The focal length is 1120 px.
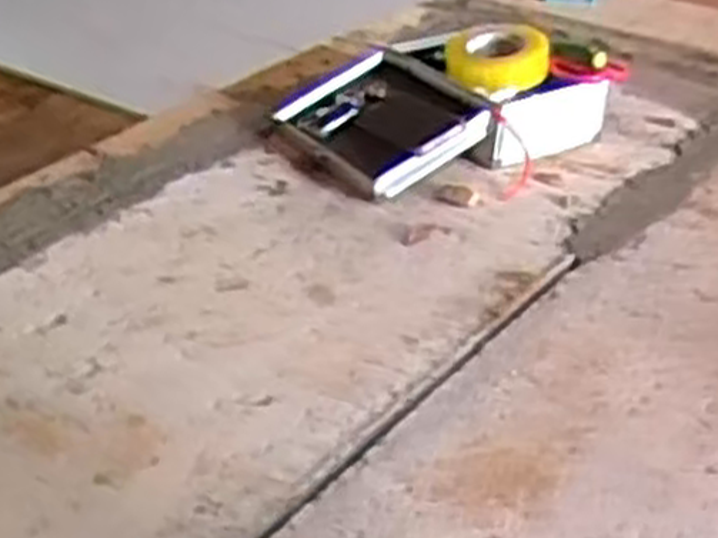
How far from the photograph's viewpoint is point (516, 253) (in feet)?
4.17

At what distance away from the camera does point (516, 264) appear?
1255 mm

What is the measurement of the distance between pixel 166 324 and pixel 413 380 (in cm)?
25.8

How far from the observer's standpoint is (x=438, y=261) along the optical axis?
1.25 meters

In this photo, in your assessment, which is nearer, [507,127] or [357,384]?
[357,384]

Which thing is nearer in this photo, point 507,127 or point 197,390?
point 197,390

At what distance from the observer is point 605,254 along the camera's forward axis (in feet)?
4.19

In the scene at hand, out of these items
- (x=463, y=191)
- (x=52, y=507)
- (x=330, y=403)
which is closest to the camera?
(x=52, y=507)

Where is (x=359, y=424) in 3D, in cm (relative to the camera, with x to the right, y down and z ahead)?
(0.0, 13.9, 99.6)

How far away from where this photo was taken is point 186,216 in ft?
4.37

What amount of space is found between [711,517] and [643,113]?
87.7cm

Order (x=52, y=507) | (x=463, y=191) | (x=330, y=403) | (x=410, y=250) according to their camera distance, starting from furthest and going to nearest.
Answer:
(x=463, y=191), (x=410, y=250), (x=330, y=403), (x=52, y=507)

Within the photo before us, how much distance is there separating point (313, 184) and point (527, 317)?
1.253 ft

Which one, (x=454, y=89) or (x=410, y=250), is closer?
(x=410, y=250)

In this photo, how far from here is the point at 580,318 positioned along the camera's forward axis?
1.14 m

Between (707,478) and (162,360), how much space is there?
50.8 centimetres

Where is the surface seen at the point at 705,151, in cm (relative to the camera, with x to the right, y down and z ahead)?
(48.4, -16.3, 156.5)

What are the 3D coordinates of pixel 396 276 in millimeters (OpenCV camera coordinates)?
(40, 8, 1214)

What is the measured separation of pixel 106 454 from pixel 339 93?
716 millimetres

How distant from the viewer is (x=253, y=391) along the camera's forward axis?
1020 millimetres

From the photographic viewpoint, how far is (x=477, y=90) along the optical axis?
1.44m

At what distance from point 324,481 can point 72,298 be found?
386mm

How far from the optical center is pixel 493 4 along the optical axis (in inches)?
82.41
